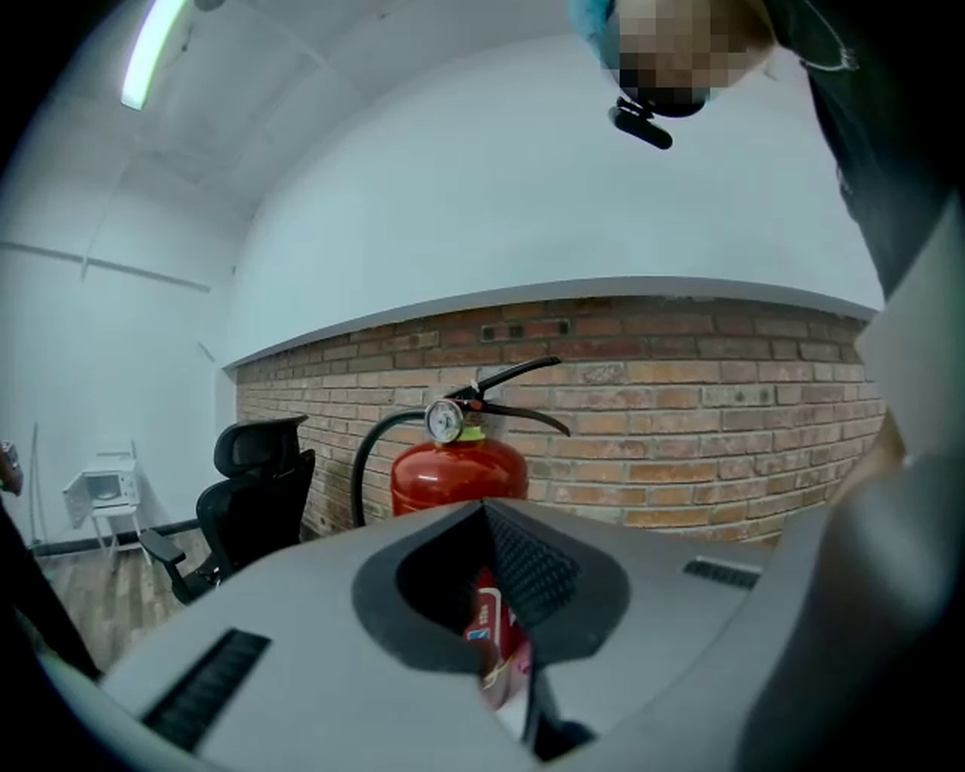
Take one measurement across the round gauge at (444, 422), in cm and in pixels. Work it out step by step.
Real size ≈ 3.6 cm
Edges: (444, 400), (444, 442)
Size in pixels = 442 - 400 = 42 px
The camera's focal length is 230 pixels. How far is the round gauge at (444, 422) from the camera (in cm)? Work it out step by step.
Distance from the camera = focal length * real size / size in pixels = 230 * 3.6 / 42 = 19.7 cm
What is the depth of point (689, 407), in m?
0.42
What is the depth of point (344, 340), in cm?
82.6
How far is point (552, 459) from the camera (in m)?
0.53
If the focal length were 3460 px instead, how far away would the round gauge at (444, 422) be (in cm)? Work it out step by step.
Distance from the camera = focal length * real size / size in pixels = 3460 * 3.6 / 42 = 296.6 cm
